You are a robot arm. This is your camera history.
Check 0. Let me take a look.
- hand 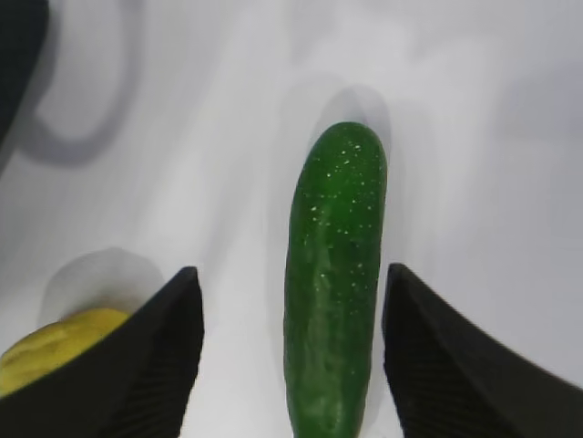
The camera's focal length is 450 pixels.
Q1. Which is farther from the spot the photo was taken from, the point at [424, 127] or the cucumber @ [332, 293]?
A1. the point at [424, 127]

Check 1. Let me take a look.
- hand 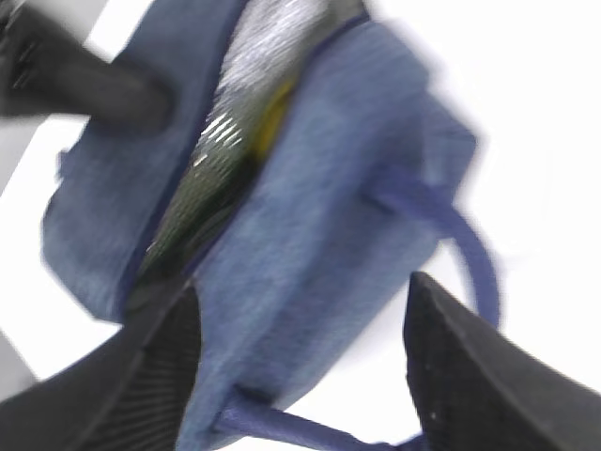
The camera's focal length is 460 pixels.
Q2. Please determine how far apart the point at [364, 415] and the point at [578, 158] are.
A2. about 221 millimetres

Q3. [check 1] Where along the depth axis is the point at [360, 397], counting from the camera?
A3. about 333 millimetres

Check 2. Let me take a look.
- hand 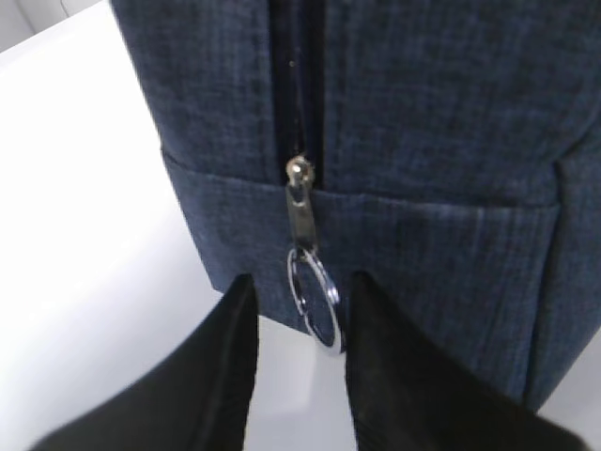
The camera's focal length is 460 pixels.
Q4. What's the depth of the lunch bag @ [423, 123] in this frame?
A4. about 86 millimetres

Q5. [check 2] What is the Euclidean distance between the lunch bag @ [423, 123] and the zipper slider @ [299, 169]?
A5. about 31 millimetres

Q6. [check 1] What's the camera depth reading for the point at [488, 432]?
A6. about 73 millimetres

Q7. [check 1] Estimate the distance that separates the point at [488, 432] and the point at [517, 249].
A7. about 239 millimetres

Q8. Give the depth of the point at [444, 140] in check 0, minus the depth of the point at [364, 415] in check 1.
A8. -105 millimetres

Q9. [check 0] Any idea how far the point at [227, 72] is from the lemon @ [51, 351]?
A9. about 151 millimetres

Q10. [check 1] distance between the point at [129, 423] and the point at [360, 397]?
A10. about 285 millimetres

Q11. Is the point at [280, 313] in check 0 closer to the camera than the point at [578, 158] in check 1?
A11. yes

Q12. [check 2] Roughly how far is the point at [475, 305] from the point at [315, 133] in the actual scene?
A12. about 59 millimetres

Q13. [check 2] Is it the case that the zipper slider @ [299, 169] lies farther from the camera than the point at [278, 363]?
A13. no

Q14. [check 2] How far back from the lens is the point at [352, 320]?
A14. about 107 millimetres

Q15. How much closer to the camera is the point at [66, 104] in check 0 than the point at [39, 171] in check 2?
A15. 87 millimetres

